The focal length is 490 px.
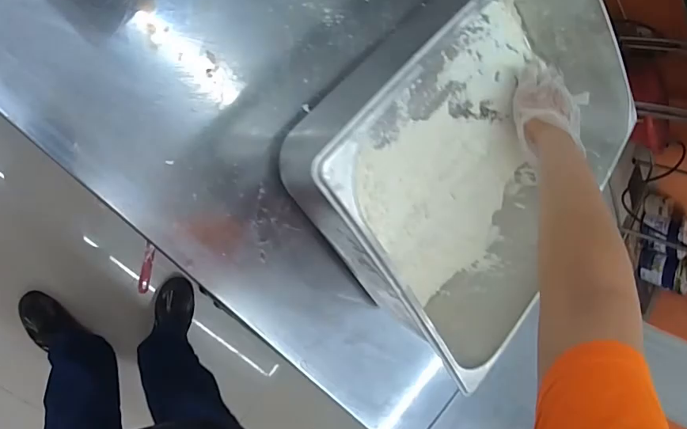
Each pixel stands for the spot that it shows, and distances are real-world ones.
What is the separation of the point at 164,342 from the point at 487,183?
93.2cm

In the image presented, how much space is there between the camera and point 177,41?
40.6 cm

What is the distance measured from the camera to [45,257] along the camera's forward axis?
1108 mm

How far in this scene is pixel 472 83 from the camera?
636mm

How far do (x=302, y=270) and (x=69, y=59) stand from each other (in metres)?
0.32

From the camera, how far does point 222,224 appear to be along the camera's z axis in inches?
17.97

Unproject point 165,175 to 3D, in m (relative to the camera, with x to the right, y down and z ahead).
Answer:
(-0.158, -0.040, 0.418)

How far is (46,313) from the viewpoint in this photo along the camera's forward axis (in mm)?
1032

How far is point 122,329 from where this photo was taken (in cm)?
114.8

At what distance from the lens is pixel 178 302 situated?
1225 mm

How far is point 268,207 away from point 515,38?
48.0cm

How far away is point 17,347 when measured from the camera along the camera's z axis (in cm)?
104.0

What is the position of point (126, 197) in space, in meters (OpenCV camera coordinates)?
(-0.188, -0.021, 0.399)

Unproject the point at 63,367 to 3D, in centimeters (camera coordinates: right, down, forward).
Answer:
(-64.6, 33.6, 95.0)

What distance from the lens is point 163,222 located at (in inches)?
16.64
